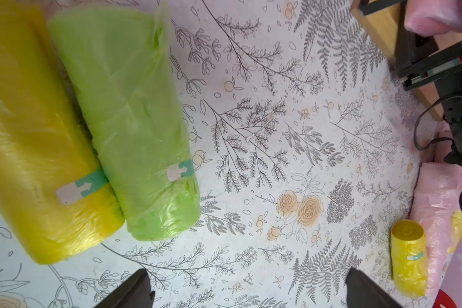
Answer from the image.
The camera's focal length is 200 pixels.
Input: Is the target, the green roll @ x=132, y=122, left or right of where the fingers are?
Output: left
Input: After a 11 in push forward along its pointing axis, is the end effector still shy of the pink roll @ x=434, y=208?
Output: no
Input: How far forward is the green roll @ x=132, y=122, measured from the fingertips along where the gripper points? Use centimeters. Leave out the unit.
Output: 5.1
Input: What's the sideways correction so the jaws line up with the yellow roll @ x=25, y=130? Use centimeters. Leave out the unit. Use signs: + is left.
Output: 11.1
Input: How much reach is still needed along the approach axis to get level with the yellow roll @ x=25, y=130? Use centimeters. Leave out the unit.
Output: 3.3
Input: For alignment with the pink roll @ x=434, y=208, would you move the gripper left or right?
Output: right
